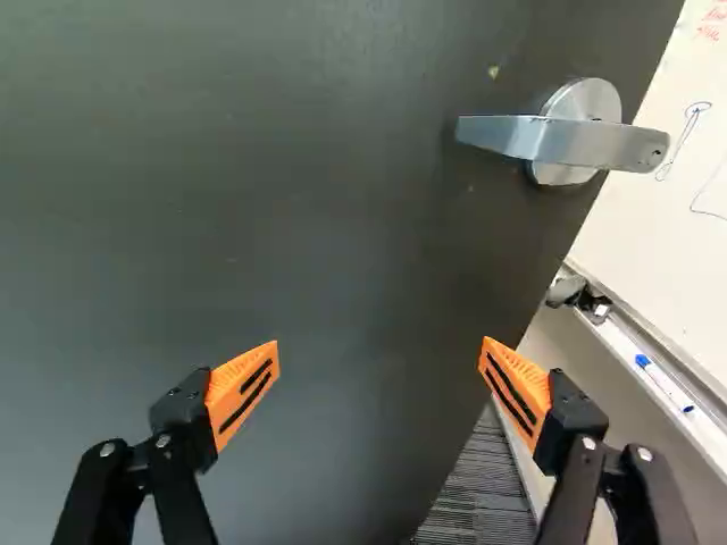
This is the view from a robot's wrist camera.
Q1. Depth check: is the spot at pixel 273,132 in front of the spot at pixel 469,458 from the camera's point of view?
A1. yes

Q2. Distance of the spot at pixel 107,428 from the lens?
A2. roughly 12.1 inches

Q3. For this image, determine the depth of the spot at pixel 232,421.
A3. roughly 5.5 inches

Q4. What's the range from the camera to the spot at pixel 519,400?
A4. roughly 5.3 inches

